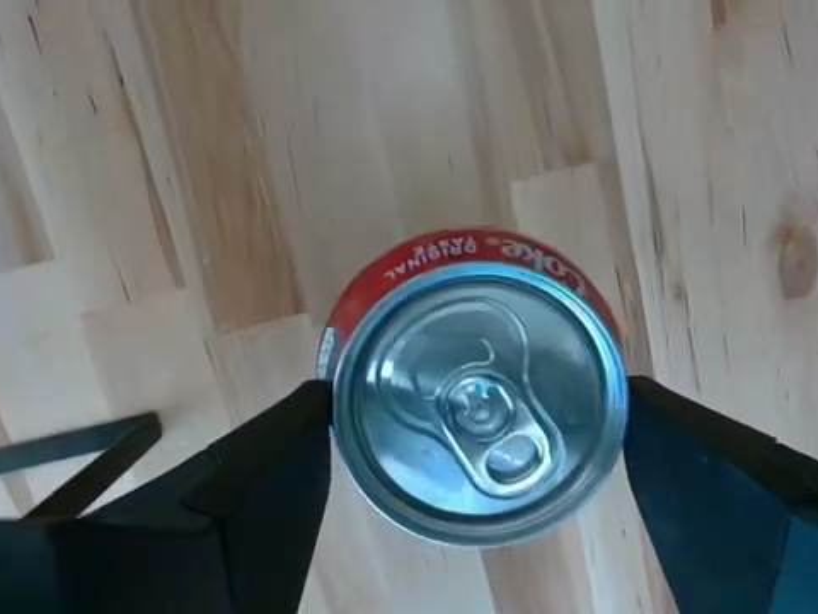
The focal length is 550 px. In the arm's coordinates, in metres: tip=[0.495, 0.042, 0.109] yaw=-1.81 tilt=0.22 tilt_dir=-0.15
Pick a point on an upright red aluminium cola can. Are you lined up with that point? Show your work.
Upright red aluminium cola can: at (476, 405)
Spot straight below the gripper: (475, 408)
Offset right in the picture ≈ 0.000 m
Offset up in the picture ≈ 0.003 m
Picture right, in the arm's axes = (cos(yaw), sin(yaw)) = (cos(-1.81), sin(-1.81)) = (-0.237, -0.972)
Picture up, in the arm's axes = (-sin(yaw), cos(yaw)) = (0.972, -0.237)
Move = offset right × picture right + offset up × picture up = 0.000 × (-0.237, -0.972) + 0.003 × (0.972, -0.237) = (0.003, -0.001) m
Target = tip + move = (0.495, 0.042) + (0.003, -0.001) = (0.498, 0.041) m
Length of the move = √(0.003² + (-0.001)²) = 0.003 m
Lined up (within 0.02 m)? 0.003 < 0.02, so yes
